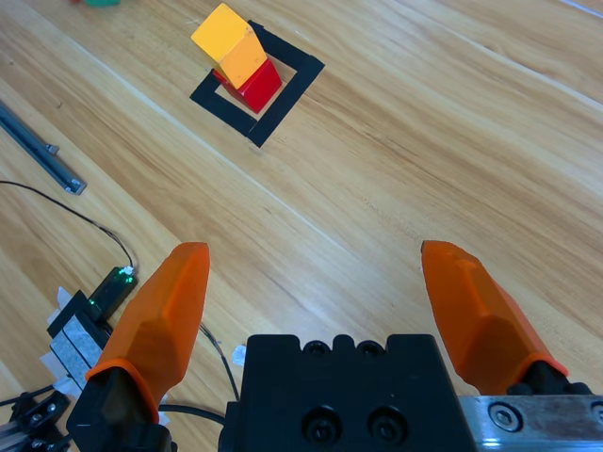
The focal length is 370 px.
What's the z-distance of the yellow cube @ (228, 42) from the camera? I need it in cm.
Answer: 29 centimeters.
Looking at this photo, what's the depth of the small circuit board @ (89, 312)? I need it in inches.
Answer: 14 inches.
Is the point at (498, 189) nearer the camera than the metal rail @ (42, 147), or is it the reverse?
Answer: The point at (498, 189).
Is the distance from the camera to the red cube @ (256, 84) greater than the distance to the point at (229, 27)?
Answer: Yes.
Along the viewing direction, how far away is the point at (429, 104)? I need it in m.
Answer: 0.33 meters.
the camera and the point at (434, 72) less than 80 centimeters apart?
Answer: Yes.
